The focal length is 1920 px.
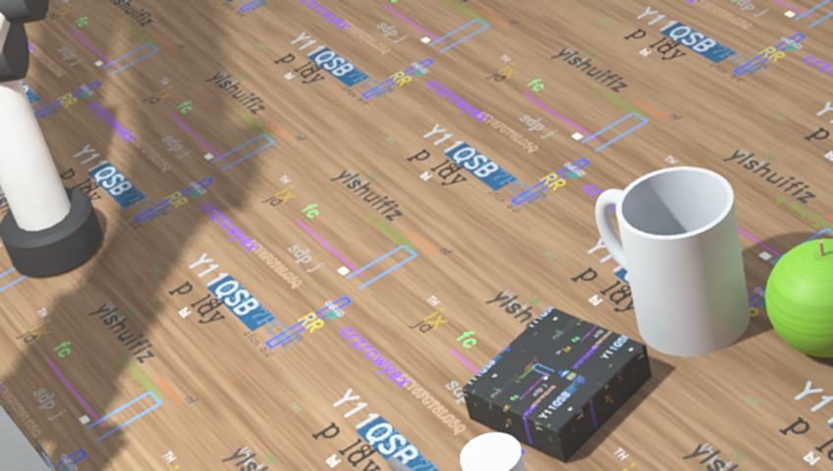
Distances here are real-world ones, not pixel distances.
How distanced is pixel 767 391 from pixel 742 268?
0.259 ft

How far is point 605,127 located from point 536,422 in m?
0.336

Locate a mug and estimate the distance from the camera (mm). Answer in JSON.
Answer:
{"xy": [680, 270], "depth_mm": 1150}

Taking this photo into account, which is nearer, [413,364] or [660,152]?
[413,364]

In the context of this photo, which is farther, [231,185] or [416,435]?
[231,185]

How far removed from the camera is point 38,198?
4.525ft

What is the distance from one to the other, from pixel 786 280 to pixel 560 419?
6.20 inches

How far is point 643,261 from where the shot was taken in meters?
1.158

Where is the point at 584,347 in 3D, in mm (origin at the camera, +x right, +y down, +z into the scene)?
(103, 69, 1178)

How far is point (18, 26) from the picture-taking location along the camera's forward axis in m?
1.331

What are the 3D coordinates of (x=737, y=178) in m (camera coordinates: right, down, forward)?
(0.221, -0.040, 1.324)

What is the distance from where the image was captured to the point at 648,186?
119.3cm

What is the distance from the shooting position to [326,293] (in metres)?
1.320

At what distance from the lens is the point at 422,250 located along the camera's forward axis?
1336 mm

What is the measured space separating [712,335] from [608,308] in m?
0.086

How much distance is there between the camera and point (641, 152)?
1371 millimetres

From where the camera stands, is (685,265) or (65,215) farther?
(65,215)

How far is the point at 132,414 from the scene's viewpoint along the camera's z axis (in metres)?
1.263
